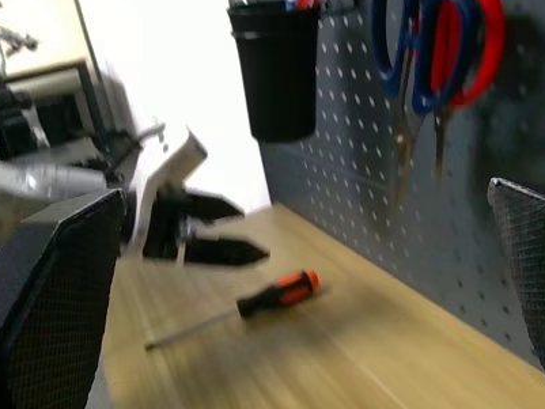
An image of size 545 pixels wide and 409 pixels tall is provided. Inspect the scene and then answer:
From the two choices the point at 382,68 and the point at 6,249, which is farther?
the point at 382,68

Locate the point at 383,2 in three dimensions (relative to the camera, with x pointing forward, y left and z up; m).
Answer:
(0.348, -0.074, 0.134)

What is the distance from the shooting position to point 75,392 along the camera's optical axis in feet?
0.253

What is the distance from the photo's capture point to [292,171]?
0.722 metres

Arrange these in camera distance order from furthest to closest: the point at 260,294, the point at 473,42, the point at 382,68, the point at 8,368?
the point at 260,294
the point at 382,68
the point at 473,42
the point at 8,368

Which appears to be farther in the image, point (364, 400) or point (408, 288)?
point (408, 288)

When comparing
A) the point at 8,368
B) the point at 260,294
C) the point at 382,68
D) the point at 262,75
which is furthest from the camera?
the point at 260,294

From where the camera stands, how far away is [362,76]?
474 mm

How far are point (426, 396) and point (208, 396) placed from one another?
178mm

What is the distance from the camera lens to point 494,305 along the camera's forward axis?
1.396 feet

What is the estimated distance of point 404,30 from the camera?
0.334 metres

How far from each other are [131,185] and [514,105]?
0.263 metres

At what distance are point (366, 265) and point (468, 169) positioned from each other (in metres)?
0.225

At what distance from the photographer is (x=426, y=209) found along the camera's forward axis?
0.464 metres

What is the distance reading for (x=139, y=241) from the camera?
400mm

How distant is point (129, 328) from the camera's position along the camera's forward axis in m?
0.594

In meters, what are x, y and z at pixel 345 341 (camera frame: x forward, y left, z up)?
(0.486, -0.065, -0.121)

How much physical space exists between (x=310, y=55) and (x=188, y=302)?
0.313 m

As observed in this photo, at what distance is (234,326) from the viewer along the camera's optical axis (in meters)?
0.548

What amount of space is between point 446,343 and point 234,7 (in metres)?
0.333

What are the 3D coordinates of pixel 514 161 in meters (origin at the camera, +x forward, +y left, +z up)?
(0.345, -0.155, 0.028)

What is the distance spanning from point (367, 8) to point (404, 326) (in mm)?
275

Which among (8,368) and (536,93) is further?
(536,93)
